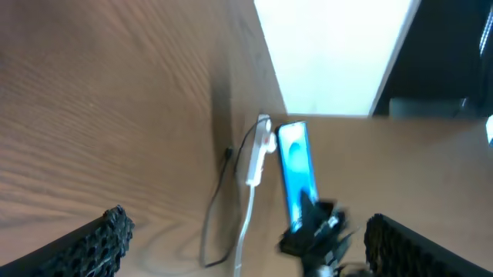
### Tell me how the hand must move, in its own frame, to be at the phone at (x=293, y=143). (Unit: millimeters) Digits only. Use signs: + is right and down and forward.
+66, +95, +255

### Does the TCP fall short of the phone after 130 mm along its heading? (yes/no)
Yes.

